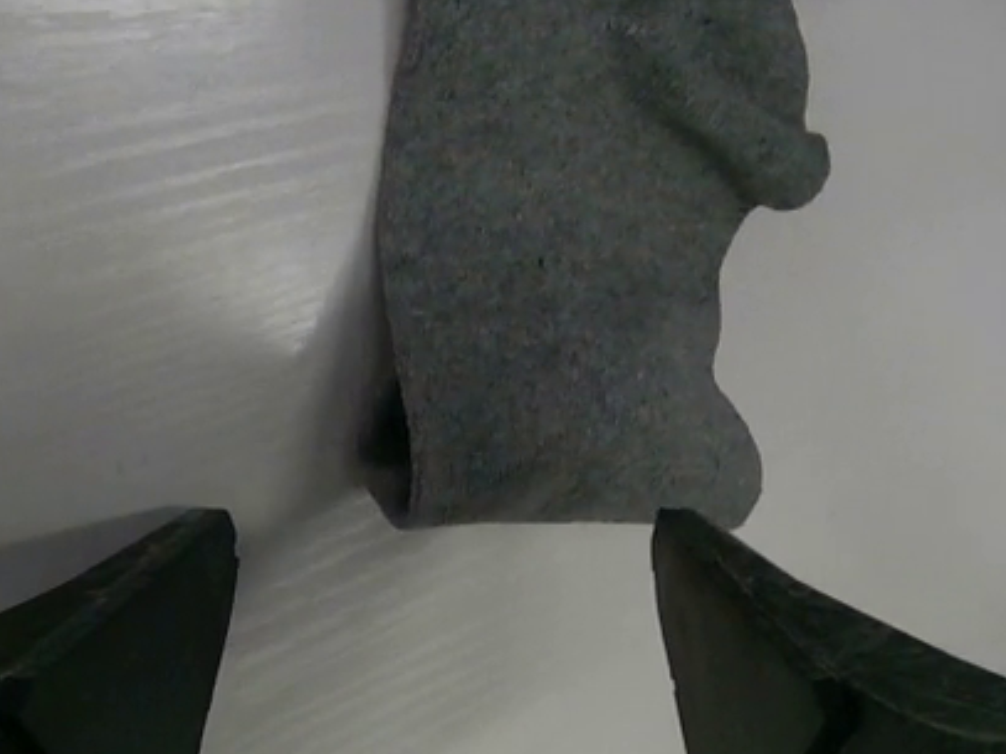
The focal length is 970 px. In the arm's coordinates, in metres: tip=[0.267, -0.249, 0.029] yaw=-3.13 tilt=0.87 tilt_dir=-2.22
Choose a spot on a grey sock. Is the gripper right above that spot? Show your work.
Grey sock: pixel (601, 82)
Going straight down, the gripper lands at: (376, 492)
Offset right in the picture ≈ 0.046 m
Offset up in the picture ≈ 0.067 m
Picture right, in the arm's axes = (cos(yaw), sin(yaw)) = (cos(-3.13), sin(-3.13)) = (-1.000, -0.012)
Picture up, in the arm's axes = (-sin(yaw), cos(yaw)) = (0.012, -1.000)
Move = offset right * picture right + offset up * picture up = 0.046 * (-1.000, -0.012) + 0.067 * (0.012, -1.000) = (-0.045, -0.068) m
Goal = tip + move = (0.267, -0.249) + (-0.045, -0.068) = (0.222, -0.317) m
Distance to move = sqrt((-0.045)^2 + (-0.068)^2) = 0.082 m
Lined up (within 0.02 m)? 0.082 >= 0.02, so no
